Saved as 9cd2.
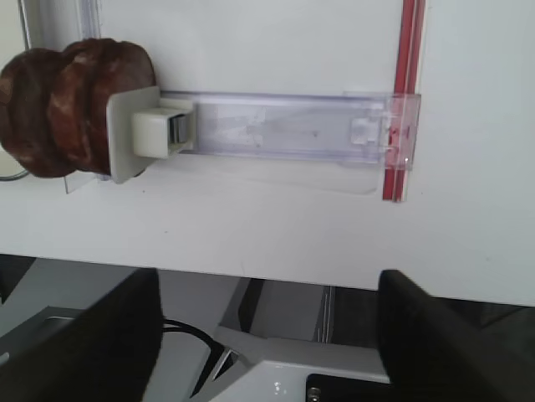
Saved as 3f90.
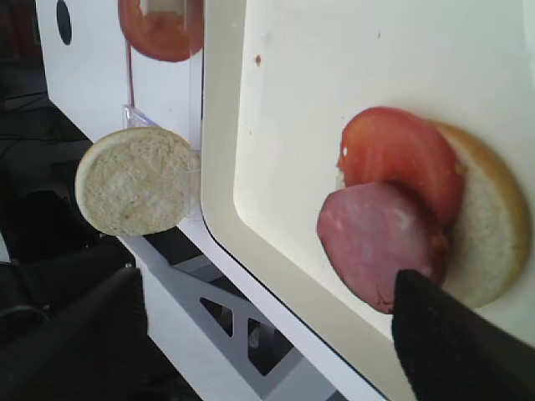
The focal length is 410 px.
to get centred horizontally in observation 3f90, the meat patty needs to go left.
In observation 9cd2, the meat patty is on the left.
